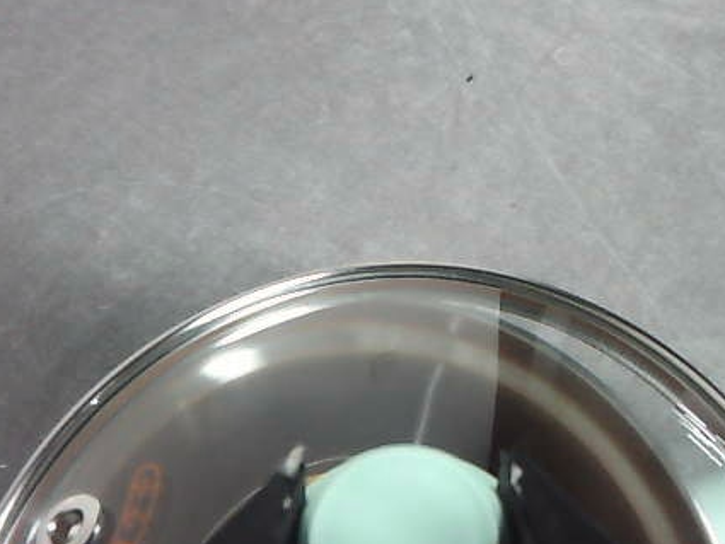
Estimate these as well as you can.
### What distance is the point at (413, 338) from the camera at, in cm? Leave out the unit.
18.4

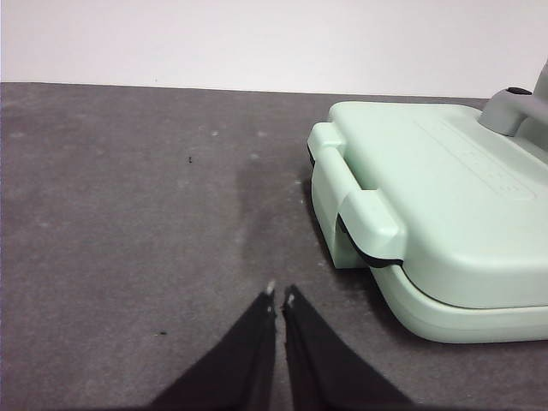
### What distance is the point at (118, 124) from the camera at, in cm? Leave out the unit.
52.8

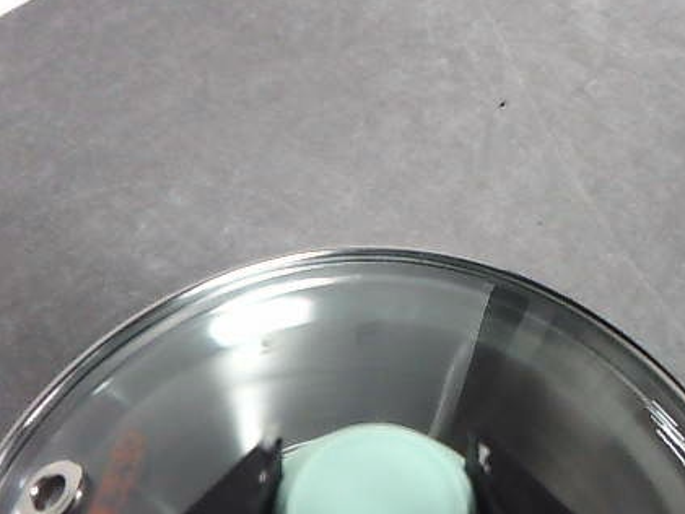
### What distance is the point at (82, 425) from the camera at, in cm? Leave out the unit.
16.7

